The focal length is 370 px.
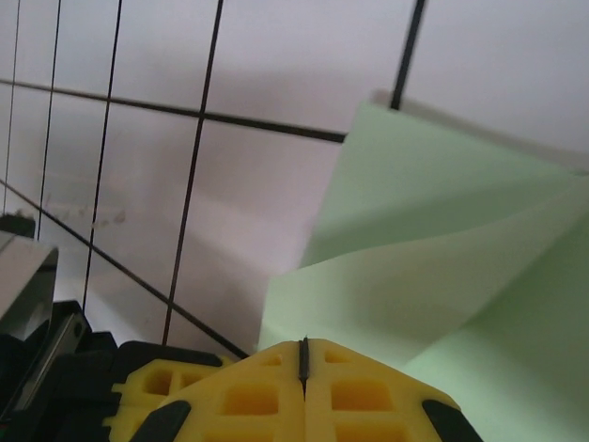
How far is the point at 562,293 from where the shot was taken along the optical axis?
94mm

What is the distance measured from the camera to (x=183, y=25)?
0.627ft

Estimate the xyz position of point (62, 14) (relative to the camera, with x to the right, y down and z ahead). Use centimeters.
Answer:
(-17.9, -15.9, 28.7)

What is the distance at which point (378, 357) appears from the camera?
0.123 m

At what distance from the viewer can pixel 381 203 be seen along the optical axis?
0.408 ft

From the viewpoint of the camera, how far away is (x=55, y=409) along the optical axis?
0.120m

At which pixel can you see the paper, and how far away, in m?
(447,259), 0.109 m

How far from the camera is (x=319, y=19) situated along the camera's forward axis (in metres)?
0.139

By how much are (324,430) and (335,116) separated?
0.349ft

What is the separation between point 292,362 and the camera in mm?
77

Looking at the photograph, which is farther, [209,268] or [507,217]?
[209,268]

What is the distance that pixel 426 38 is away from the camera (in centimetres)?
11.5

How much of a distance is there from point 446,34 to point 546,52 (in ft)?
0.091

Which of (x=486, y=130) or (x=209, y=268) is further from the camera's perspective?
(x=209, y=268)

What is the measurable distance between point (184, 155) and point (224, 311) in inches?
3.21

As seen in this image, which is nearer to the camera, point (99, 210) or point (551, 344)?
point (551, 344)

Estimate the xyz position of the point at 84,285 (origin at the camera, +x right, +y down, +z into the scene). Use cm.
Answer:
(-15.2, 4.6, 26.6)

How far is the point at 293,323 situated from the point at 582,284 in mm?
93
